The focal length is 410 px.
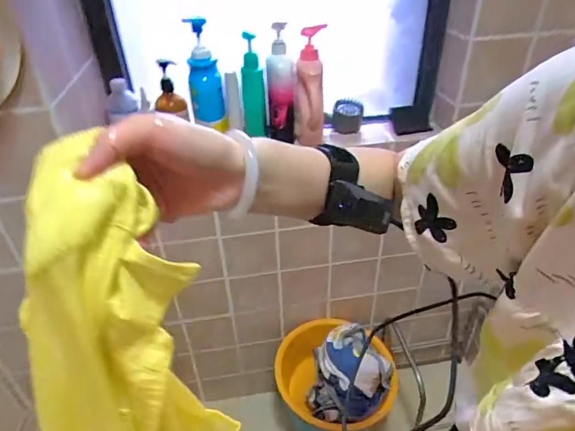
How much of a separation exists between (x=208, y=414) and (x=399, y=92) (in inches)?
40.11

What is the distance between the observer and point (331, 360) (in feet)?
3.817

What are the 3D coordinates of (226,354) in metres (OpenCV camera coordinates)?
(-0.199, 0.457, 1.356)

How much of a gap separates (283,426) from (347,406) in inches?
21.38

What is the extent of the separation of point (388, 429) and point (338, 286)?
52.9 centimetres

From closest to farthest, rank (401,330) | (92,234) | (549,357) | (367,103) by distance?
(92,234) → (549,357) → (367,103) → (401,330)

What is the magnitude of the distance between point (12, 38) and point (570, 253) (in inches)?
26.43

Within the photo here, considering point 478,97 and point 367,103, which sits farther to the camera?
point 367,103

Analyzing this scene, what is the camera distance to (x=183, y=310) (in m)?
1.210

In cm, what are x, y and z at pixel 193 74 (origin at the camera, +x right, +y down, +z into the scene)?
(-20.3, -30.6, 89.7)

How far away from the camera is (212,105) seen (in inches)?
37.13

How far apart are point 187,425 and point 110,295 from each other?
205 millimetres

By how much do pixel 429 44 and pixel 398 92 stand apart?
0.148 metres

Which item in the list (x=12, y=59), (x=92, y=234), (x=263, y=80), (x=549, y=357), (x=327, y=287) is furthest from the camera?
(x=327, y=287)

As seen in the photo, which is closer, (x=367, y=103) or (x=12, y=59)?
(x=12, y=59)

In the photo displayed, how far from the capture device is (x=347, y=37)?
1016 millimetres

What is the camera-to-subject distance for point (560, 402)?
0.806ft

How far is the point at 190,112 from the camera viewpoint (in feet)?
3.087

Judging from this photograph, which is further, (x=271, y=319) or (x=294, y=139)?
(x=271, y=319)

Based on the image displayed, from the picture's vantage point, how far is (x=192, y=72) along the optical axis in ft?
2.935

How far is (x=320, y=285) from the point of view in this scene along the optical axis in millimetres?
1265

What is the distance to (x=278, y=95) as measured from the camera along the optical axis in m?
0.924

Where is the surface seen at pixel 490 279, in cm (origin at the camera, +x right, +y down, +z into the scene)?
(17.0, 5.4, 34.7)
